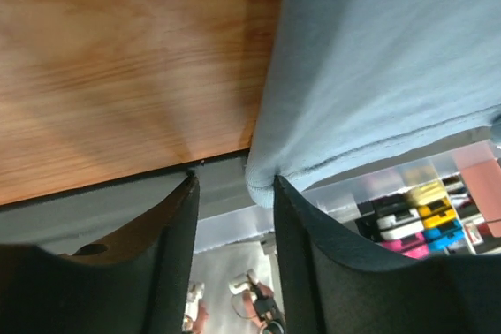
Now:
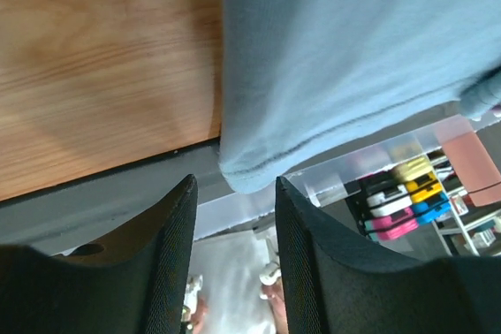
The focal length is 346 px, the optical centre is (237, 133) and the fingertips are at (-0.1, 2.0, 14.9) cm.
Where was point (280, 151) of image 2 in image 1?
[306, 166]
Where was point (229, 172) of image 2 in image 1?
[252, 186]
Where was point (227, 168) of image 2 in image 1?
[252, 180]
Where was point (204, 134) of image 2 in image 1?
[231, 146]
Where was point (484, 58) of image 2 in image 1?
out of view
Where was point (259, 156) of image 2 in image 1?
[285, 170]
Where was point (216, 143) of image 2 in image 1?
[245, 155]
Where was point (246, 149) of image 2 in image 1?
[273, 162]
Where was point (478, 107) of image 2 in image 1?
out of view
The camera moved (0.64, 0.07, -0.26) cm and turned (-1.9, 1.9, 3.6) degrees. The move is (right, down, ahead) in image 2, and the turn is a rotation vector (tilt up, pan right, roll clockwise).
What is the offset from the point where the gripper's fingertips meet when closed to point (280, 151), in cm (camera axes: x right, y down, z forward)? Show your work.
Match in image 1: (306, 166)
Lens distortion: small
Without the rotation = (306, 166) rotated by (1.9, -1.9, -3.6) degrees = (296, 150)
Shift in x = 296 − 280 = 16 px
Pixels from centre = 296 − 237 = 59 px
Depth = (focal length × move right − pixels from centre × move ahead) / shift = (346 × 0.64 − 59 × (-0.26)) / 16 = (221.44 − (-15.34)) / 16 = 236.78 / 16 = 14.8 cm
Right of the camera = (x − centre x) × depth / focal length = (280 − 237) × 14.8 / 346 = 1.8 cm
Down from the camera = (y − centre y) × depth / focal length = (151 − 133) × 14.8 / 346 = 0.8 cm
From the fingertips = (right, down, depth) − fingertips = (1.8, 0.8, 14.8) − (-0.1, 2.0, 14.9) = (1.9, -1.2, -0.1) cm
Between the fingers? maybe
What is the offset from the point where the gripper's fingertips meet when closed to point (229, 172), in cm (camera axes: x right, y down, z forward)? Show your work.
Match in image 1: (252, 186)
Lens distortion: small
Without the rotation = (252, 186) rotated by (1.9, -1.9, -3.6) degrees = (243, 174)
Shift in x = 243 − 229 = 14 px
Pixels from centre = 243 − 237 = 6 px
Depth = (focal length × move right − pixels from centre × move ahead) / shift = (346 × 0.64 − 6 × (-0.26)) / 14 = (221.44 − (-1.56)) / 14 = 223 / 14 = 15.9 cm
Right of the camera = (x − centre x) × depth / focal length = (229 − 237) × 15.9 / 346 = -0.4 cm
Down from the camera = (y − centre y) × depth / focal length = (172 − 133) × 15.9 / 346 = 1.8 cm
From the fingertips = (right, down, depth) − fingertips = (-0.4, 1.8, 15.9) − (-0.1, 2.0, 14.9) = (-0.3, -0.2, 1.0) cm
Between the fingers? maybe
